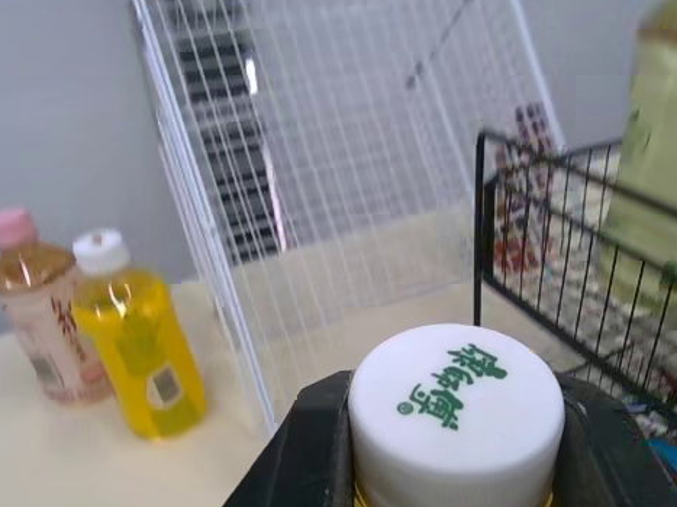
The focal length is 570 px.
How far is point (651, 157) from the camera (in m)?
0.257
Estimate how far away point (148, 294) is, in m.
0.374
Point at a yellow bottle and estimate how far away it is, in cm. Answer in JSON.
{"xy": [123, 307], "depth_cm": 36.3}
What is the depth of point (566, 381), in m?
0.087
